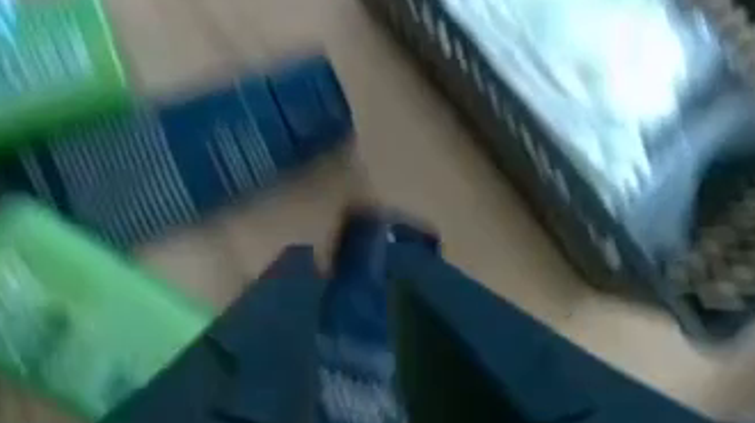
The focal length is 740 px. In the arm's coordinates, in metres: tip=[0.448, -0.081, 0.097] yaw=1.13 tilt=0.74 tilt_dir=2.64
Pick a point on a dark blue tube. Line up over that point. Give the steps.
Dark blue tube: pixel (351, 348)
Going straight down, the gripper lands at: (311, 343)
Gap right in the picture: about 0.008 m
Gap up in the picture: about -0.004 m
Picture right, in the arm's axes = (cos(yaw), sin(yaw)) = (cos(1.13), sin(1.13)) = (0.427, 0.904)
Picture up, in the arm's axes = (-sin(yaw), cos(yaw)) = (-0.904, 0.427)
Move = gap right * picture right + gap up * picture up = 0.008 * (0.427, 0.904) + (-0.004) * (-0.904, 0.427) = (0.007, 0.006) m
Target = tip + move = (0.448, -0.081) + (0.007, 0.006) = (0.455, -0.075) m
Length of the move = sqrt(0.007^2 + 0.006^2) = 0.009 m
Already lined up (within 0.02 m)? 0.009 < 0.02, so yes
